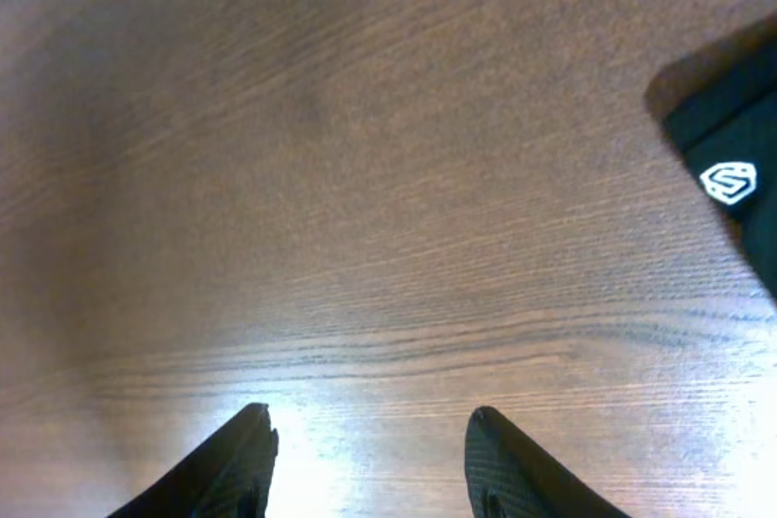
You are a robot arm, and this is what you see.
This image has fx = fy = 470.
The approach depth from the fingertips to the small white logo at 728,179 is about 10.2 centimetres.
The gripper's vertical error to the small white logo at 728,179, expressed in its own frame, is 2.5 centimetres up.
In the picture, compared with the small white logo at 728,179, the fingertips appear lower.
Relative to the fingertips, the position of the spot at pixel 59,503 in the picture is lower.
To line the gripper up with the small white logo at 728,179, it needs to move 13.6 centimetres right.
